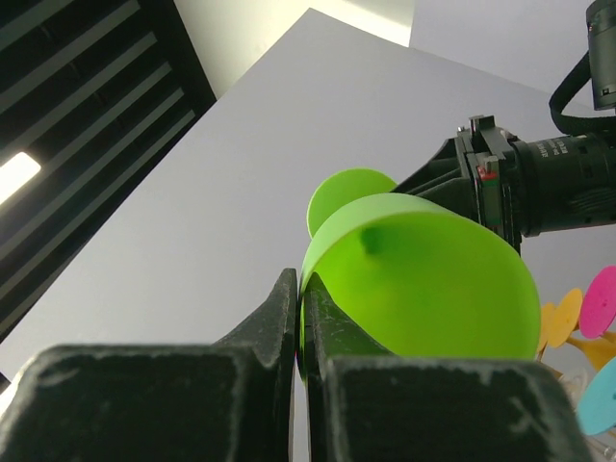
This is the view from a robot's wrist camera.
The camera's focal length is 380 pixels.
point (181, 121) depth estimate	3.90 meters
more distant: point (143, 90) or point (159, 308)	point (143, 90)
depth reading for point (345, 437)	0.03 meters
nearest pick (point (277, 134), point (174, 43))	point (277, 134)
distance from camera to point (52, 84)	2.97 meters
